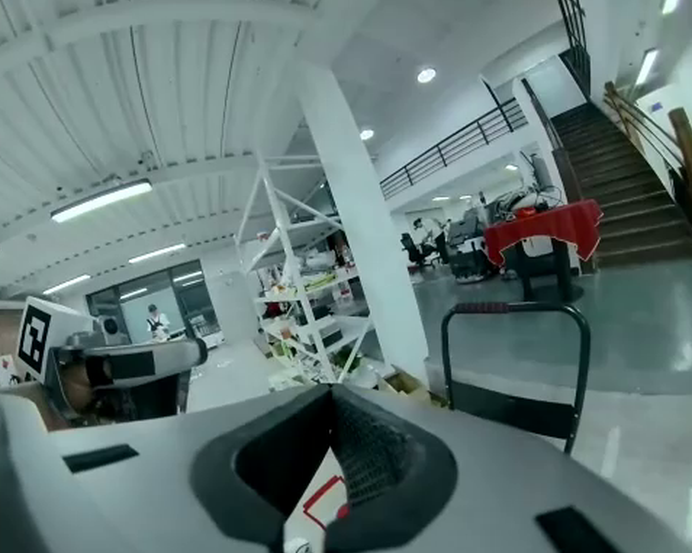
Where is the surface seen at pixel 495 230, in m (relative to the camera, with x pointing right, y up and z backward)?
(1.202, 0.372, -1.569)

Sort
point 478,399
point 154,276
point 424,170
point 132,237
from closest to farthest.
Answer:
point 478,399 < point 132,237 < point 154,276 < point 424,170

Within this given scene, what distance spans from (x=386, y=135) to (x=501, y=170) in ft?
13.658

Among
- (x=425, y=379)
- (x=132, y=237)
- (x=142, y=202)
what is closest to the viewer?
(x=425, y=379)

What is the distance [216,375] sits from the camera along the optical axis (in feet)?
10.574

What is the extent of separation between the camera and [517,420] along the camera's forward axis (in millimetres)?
551

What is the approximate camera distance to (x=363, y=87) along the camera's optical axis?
15.490 ft

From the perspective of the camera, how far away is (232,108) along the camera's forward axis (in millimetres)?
1660

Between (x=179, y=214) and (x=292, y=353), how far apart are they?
3.135 meters

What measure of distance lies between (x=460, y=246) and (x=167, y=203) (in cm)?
450.5

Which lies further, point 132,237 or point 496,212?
point 132,237

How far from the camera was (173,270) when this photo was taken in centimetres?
496.5

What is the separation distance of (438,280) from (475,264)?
111.6 centimetres

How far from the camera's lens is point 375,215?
4.532ft

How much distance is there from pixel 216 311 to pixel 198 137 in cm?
448.8

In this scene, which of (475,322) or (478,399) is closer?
(478,399)

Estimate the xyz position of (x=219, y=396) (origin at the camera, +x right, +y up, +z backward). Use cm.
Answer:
(-161.2, -155.9, -236.2)

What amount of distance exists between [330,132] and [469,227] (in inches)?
100.18

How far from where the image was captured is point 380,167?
325.60 inches

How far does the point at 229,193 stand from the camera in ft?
10.997

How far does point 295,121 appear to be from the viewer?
6.246ft

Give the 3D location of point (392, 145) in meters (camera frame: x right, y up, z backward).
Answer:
(1.776, 4.891, -7.480)

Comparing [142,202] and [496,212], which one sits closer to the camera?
[496,212]
